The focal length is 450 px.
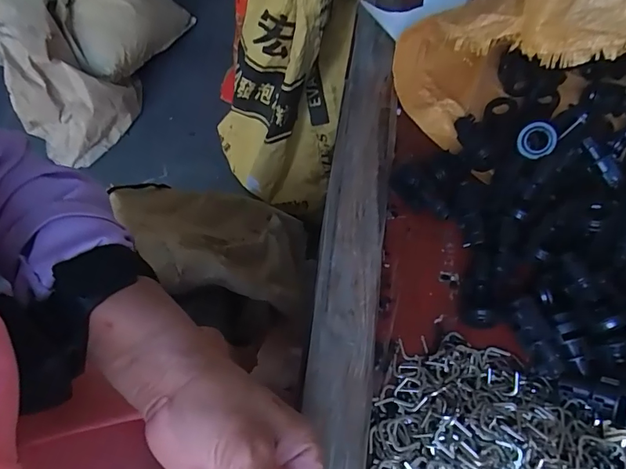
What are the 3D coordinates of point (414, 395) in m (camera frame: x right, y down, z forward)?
(0.064, 0.102, 0.277)

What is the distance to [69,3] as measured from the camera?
131.9 centimetres

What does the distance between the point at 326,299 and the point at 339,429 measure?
8.4cm

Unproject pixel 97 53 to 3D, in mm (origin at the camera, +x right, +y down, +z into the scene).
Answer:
(-616, -511, 1305)

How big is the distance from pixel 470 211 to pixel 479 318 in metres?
0.087

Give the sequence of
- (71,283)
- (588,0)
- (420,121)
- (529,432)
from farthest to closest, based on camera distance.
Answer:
(420,121), (588,0), (529,432), (71,283)

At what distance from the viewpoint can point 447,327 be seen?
0.312 meters

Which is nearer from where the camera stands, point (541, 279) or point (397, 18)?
point (541, 279)

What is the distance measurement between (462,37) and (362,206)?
0.157 m

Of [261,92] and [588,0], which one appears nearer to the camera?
[588,0]

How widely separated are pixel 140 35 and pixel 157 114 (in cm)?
23.0

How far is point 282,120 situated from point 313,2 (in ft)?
0.808

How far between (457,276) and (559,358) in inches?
3.36

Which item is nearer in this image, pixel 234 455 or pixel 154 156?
pixel 234 455

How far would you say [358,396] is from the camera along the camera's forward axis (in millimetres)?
266

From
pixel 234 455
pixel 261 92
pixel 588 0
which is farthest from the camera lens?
pixel 261 92

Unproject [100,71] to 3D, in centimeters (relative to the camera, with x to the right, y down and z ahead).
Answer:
(-61.0, -46.5, 131.2)

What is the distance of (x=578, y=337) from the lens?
0.287m

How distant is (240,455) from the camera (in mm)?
176

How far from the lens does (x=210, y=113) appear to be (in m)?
1.453

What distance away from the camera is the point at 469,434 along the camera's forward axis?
9.98 inches

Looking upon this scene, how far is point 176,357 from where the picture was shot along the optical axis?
0.207 metres

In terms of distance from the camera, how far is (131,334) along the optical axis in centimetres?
21.8
